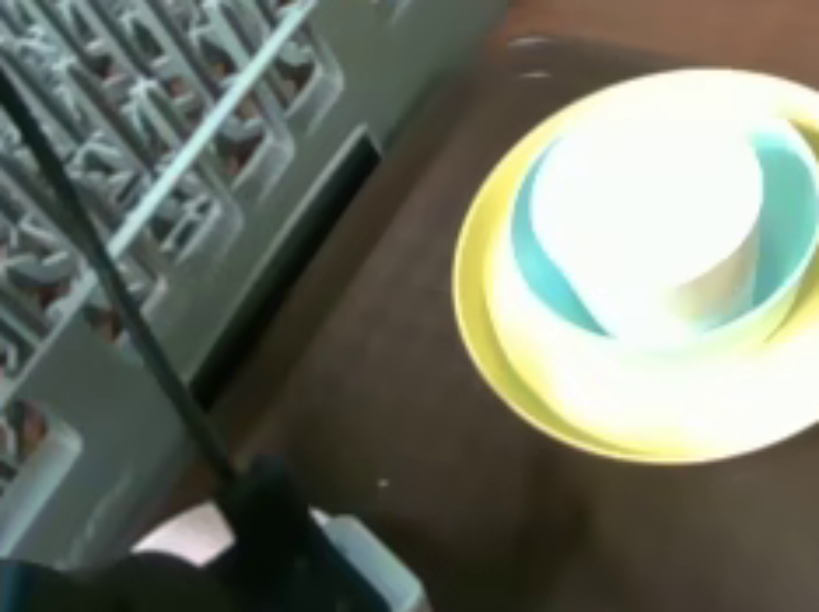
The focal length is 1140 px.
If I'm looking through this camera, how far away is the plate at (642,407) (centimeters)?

I'd estimate 42.5 cm.

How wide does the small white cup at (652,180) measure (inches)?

Roughly 2.8 in.

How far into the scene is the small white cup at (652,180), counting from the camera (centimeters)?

It's about 37.9 cm away.

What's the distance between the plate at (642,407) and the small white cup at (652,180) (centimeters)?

Roughly 9.5 cm.

